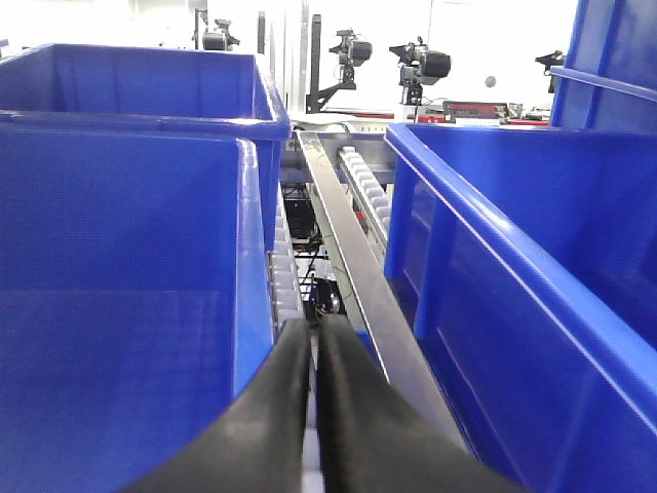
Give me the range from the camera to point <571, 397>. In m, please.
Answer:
approx. 0.251 meters
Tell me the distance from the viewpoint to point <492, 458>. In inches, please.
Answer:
approx. 13.2 inches
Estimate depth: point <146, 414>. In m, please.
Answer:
approx. 0.363 meters
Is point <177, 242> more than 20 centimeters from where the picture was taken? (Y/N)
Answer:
Y
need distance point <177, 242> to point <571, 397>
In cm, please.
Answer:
approx. 34.7 centimeters
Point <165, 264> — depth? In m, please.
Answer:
approx. 0.484 meters
